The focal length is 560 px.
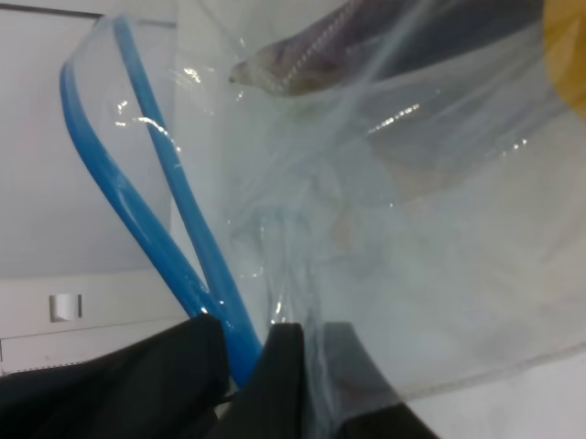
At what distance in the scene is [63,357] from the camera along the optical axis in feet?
4.34

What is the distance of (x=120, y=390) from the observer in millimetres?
101

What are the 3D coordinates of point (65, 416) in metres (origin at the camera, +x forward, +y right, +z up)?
(0.083, -0.034, -0.029)

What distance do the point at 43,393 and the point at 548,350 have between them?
207mm

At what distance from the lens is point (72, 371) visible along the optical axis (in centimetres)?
9.4

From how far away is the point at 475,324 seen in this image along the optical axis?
254mm

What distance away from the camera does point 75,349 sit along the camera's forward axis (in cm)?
134.1

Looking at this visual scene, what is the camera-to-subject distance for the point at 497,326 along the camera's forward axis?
0.25 metres

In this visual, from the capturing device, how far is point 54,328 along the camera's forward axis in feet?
4.33

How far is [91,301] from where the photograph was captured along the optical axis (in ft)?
4.39

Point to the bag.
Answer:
(394,229)

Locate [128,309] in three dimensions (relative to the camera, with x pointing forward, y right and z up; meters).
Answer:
(1.363, -0.404, -0.218)
